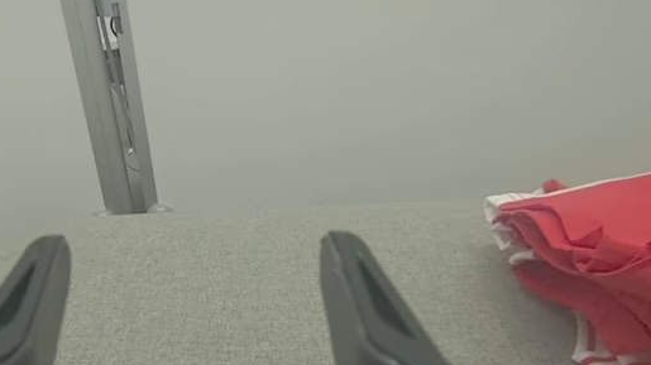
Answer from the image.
<question>camera to point x=187, y=361 longer than camera to point x=291, y=177? (yes/no)</question>
<answer>No.</answer>
<question>Estimate depth: point x=195, y=230.</question>
<answer>45.2cm.</answer>
<question>Order point x=517, y=215 and point x=368, y=15 by distance to the camera: which is closest?</question>
<answer>Point x=517, y=215.</answer>
<question>Tell me if point x=638, y=274 is nearer to the camera than 10cm. (yes/no)</question>
<answer>No.</answer>
<question>Does point x=597, y=296 sit beyond the 70cm mark from the camera? (yes/no)</question>
<answer>No.</answer>
